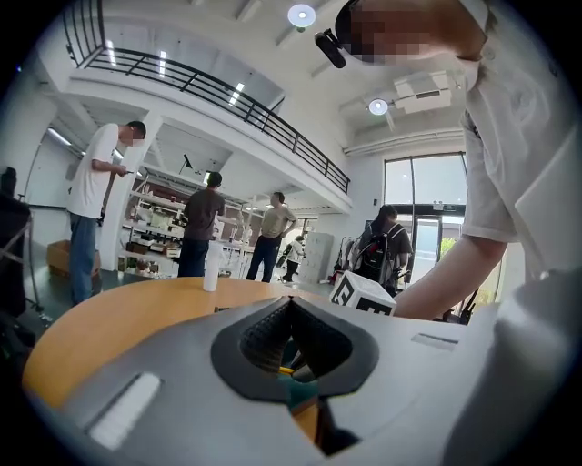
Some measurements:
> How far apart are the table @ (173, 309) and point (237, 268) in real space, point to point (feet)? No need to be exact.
About 8 feet, straight-line.
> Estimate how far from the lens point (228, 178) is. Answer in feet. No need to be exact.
Estimated at 12 feet.
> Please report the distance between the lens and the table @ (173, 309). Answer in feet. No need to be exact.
It's 1 foot away.
